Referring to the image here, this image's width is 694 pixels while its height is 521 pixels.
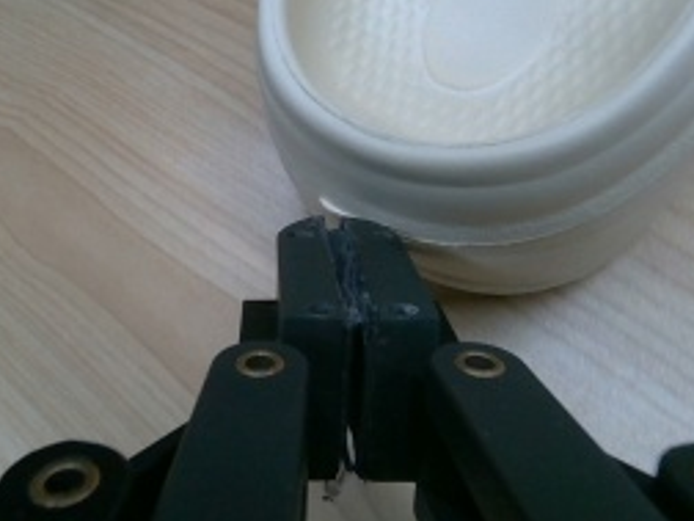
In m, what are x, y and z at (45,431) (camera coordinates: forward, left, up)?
(0.134, 0.070, -0.040)

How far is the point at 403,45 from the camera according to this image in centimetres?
11.7

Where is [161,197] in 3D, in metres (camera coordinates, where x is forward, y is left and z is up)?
(0.151, 0.048, 0.016)

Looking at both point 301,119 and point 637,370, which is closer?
point 301,119

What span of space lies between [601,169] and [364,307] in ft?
0.157

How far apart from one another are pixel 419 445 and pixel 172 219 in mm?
94

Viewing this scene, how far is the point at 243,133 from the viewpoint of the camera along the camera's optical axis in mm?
155

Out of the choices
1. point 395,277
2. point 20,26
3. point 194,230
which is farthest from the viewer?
point 20,26

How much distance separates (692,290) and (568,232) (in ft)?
0.159

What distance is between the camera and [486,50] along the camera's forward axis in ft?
0.366

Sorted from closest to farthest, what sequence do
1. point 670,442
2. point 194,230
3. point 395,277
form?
point 395,277
point 670,442
point 194,230

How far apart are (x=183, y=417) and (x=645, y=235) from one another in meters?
0.107

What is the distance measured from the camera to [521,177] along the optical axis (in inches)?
4.17

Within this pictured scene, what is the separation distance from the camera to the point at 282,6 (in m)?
0.106

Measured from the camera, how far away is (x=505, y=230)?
0.362ft

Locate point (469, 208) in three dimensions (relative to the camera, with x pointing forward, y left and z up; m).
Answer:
(0.092, -0.018, 0.008)

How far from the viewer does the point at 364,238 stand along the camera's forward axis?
0.095m

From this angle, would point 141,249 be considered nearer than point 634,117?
No

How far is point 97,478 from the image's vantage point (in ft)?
0.180

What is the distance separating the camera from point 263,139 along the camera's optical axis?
15.4 centimetres

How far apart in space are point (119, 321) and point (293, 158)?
0.211 feet

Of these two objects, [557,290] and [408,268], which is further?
[557,290]

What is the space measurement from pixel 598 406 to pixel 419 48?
7.8cm
